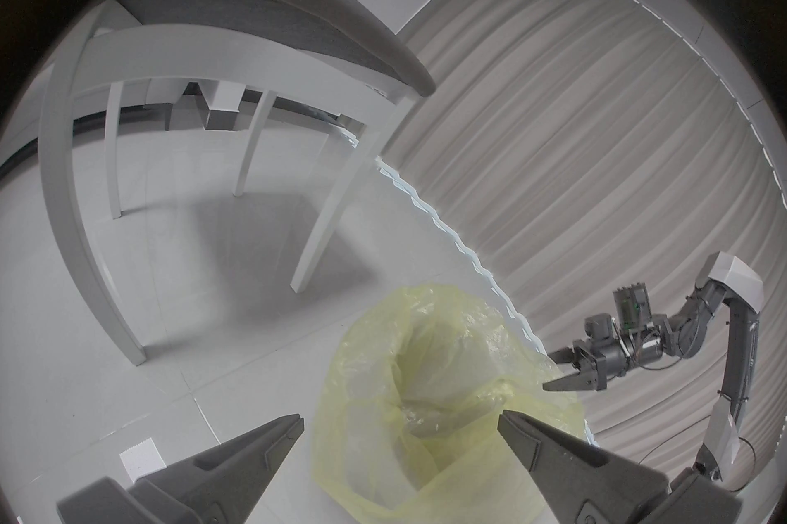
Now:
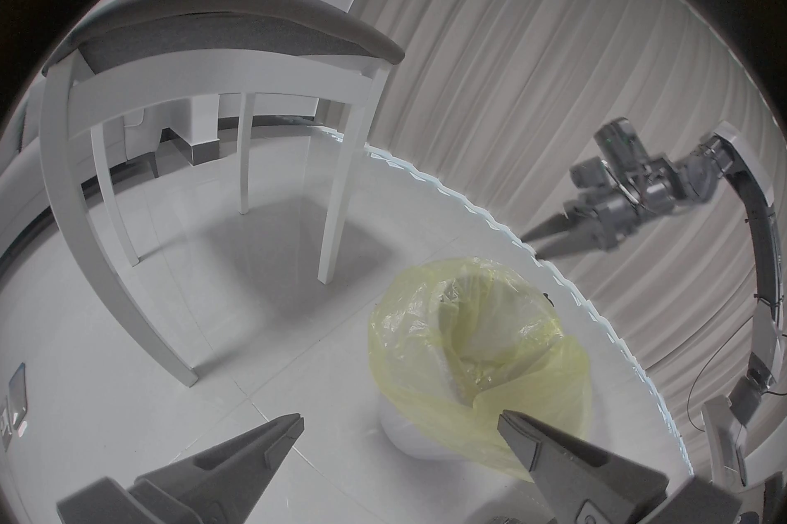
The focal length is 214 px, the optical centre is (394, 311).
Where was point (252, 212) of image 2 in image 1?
[246, 196]
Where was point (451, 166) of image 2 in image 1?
[453, 202]
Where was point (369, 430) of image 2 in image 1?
[305, 452]
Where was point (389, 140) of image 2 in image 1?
[401, 161]
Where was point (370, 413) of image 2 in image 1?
[310, 436]
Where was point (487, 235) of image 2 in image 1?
[469, 277]
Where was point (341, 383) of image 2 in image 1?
[287, 399]
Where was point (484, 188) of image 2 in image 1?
[478, 231]
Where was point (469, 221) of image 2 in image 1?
[455, 260]
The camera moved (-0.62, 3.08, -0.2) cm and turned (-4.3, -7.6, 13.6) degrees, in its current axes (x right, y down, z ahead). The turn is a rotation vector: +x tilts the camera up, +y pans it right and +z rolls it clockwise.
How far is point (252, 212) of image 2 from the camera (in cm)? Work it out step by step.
Match in image 1: (246, 196)
Lens distortion: too large to triangulate
Depth by eye: about 53.3 cm
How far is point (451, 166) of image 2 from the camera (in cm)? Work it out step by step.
Match in image 1: (453, 202)
Lens distortion: too large to triangulate
Depth by eye: about 119.9 cm
